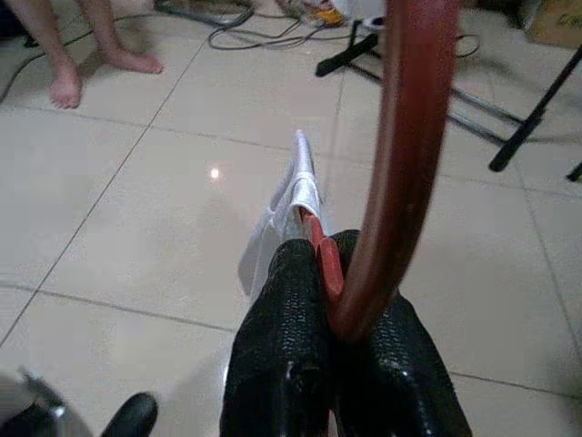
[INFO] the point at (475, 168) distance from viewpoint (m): 1.08
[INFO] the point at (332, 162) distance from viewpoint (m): 1.04
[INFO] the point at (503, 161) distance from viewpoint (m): 1.07
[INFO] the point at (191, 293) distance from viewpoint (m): 0.79
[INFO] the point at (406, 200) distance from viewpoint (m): 0.06
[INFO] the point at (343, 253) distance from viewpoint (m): 0.07
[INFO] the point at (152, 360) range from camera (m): 0.71
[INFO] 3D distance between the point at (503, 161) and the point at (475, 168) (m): 0.08
